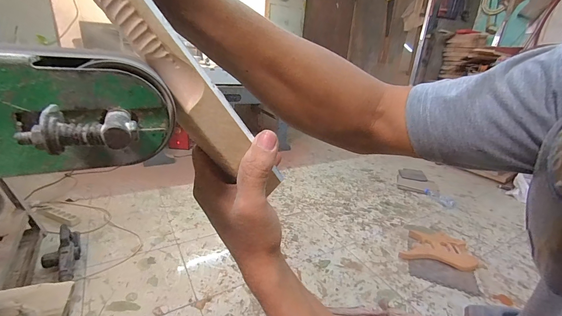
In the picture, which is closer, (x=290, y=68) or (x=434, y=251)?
(x=290, y=68)

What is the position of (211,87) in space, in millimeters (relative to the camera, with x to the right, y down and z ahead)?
(-52, -52, 209)

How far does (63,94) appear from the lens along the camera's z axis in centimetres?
14.2

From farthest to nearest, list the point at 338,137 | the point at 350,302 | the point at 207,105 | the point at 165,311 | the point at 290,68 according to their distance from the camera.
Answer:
the point at 350,302 > the point at 165,311 > the point at 338,137 > the point at 290,68 > the point at 207,105

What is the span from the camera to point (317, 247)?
151.0cm

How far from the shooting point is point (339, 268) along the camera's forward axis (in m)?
1.373

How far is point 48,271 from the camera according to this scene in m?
1.214

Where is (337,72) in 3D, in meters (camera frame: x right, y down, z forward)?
(0.055, -0.083, 0.272)

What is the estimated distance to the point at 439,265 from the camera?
4.621ft

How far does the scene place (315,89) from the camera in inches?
10.63

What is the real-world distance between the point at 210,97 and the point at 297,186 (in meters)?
1.955

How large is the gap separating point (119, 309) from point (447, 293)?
139.5 cm

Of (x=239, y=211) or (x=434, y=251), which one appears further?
(x=434, y=251)

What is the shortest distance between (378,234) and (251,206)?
5.228 feet

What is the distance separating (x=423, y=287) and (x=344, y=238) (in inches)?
17.47

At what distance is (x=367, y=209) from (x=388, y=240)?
0.327m

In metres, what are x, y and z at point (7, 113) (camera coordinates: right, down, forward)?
(-0.132, -0.021, 0.135)

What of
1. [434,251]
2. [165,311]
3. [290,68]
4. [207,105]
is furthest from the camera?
[434,251]

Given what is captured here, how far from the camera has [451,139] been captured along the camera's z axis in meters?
0.247

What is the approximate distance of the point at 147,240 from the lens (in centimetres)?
146.8

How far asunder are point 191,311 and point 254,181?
111.3 cm

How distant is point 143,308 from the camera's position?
1097 millimetres

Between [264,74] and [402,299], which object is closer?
[264,74]
